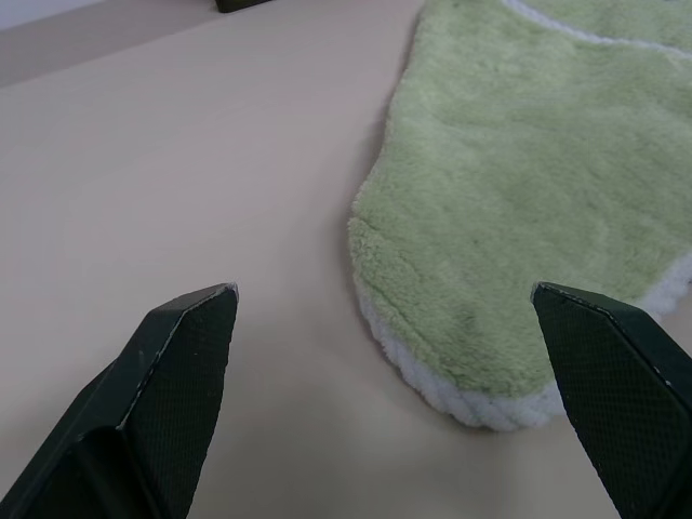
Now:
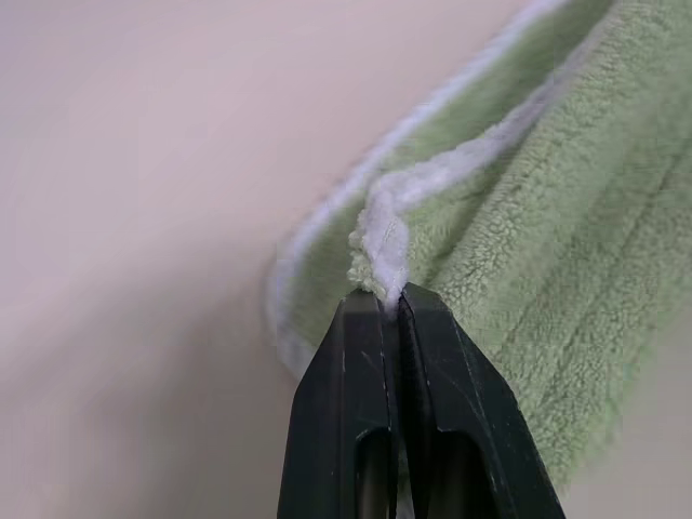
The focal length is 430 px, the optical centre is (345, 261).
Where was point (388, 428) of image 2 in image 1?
on the gripper
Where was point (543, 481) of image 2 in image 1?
on the gripper
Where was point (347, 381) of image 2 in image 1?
on the gripper
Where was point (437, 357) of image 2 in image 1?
on the gripper
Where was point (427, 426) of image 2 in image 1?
on the gripper
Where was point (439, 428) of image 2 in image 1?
on the gripper
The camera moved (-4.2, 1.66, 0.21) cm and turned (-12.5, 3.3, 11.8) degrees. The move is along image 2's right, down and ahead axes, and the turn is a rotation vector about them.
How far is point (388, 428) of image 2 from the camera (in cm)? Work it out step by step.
In image 1: it moves with the camera, so can't triangulate
Estimated depth ≈ 5.8 cm
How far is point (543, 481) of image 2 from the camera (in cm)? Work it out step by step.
In image 1: it moves with the camera, so can't triangulate
Estimated depth ≈ 5.4 cm
